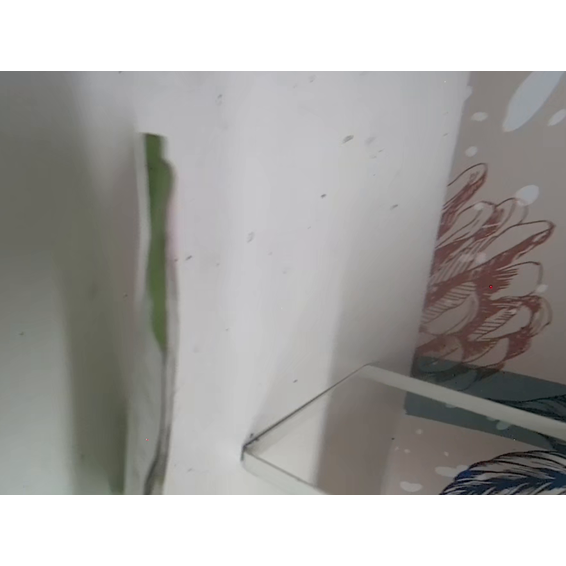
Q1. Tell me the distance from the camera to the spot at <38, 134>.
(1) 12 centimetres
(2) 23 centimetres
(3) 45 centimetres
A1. 1

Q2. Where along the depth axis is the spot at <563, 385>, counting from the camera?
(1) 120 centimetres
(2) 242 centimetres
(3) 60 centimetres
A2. 3

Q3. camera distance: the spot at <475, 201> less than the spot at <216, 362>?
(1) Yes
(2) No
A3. 2

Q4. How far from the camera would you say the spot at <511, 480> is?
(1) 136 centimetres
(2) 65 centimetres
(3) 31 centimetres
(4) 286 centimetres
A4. 2

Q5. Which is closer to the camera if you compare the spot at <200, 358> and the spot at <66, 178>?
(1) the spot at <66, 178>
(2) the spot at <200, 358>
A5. 1

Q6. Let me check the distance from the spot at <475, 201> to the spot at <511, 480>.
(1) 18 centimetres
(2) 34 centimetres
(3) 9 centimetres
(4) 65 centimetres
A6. 2

